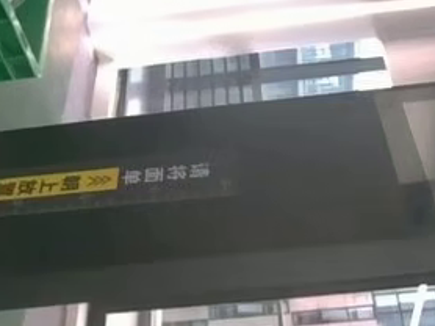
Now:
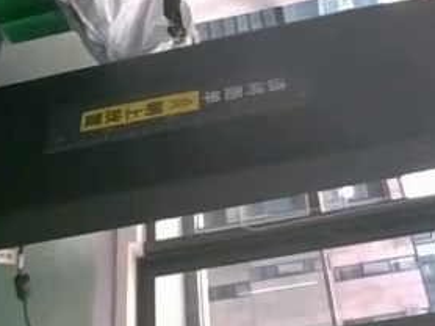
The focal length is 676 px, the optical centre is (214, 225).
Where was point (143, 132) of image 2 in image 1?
[55, 208]
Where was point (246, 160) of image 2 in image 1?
[159, 253]
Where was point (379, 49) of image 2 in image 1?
[312, 143]
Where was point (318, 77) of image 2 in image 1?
[246, 168]
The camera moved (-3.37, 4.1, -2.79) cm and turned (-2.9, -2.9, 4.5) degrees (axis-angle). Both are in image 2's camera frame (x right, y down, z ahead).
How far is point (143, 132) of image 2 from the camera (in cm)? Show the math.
Match in image 1: (55, 208)
Lens distortion: small
With the camera's turn undone = (55, 208) rotated by (2.9, 2.9, -4.5) degrees = (88, 185)
Parallax in x = 88 - 143 = -55 px
Pixels from centre = 88 - 214 = -126 px
Depth = (focal length · move right - pixels from centre · move ahead) / parallax = (676 · (-3.37) - (-126) · (-2.79)) / (-55) = (-2278.12 - 351.54) / (-55) = -2629.66 / (-55) = 47.8 cm
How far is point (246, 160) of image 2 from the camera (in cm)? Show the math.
Match in image 1: (159, 253)
Lens distortion: small
With the camera's turn undone = (159, 253) rotated by (2.9, 2.9, -4.5) degrees = (194, 222)
Parallax in y = 222 - 160 = 62 px
Pixels from centre = 222 - 225 = -3 px
Depth = (focal length · move down - pixels from centre · move ahead) / parallax = (676 · 4.1 - (-3) · (-2.79)) / 62 = (2771.6 - 8.37) / 62 = 2763.23 / 62 = 44.6 cm
